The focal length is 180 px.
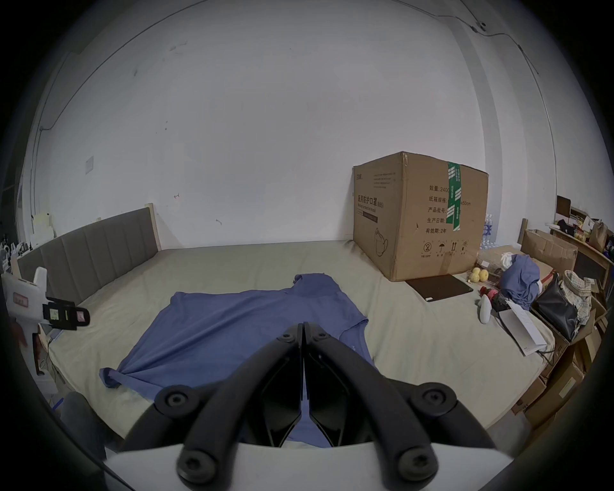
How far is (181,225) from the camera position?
1.138m

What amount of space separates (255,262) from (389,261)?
24.82 inches

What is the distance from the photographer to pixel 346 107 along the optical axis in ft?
3.140

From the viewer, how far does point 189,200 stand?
3.578 feet

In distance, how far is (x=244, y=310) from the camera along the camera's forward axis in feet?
1.712

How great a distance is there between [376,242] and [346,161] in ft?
1.952

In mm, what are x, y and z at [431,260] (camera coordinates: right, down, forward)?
(523, 58, 647)

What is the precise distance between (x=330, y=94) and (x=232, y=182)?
0.877 m

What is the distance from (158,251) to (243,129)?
3.626 ft

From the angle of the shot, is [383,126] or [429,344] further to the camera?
[383,126]

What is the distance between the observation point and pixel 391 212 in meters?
0.658

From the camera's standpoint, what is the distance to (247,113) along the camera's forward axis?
0.937 metres

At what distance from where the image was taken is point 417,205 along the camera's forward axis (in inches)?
22.66

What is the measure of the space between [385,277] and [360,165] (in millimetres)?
651

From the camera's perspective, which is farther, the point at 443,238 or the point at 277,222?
the point at 277,222

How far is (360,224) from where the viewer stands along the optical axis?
41.69 inches

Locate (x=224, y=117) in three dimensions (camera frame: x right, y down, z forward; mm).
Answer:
(-553, -859, 930)

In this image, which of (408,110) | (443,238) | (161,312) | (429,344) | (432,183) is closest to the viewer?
(429,344)

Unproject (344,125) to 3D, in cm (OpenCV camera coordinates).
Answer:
(24.1, -78.5, 100.1)

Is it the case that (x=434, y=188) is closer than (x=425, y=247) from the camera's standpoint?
Yes

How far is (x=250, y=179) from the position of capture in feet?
3.564

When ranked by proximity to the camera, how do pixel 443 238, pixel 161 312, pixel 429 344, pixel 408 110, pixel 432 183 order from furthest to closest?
pixel 408 110, pixel 443 238, pixel 432 183, pixel 161 312, pixel 429 344

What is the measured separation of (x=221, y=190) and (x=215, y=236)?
32.9 centimetres
